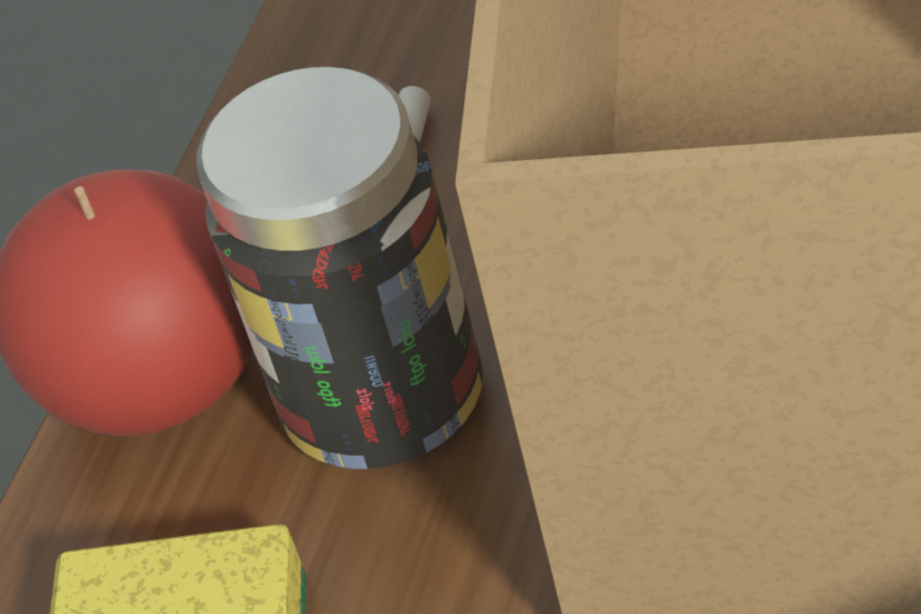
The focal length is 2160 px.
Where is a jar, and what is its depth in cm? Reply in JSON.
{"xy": [341, 266], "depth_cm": 54.0}
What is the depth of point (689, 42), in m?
0.70
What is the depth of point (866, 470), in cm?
48.8
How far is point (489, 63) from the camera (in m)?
0.45
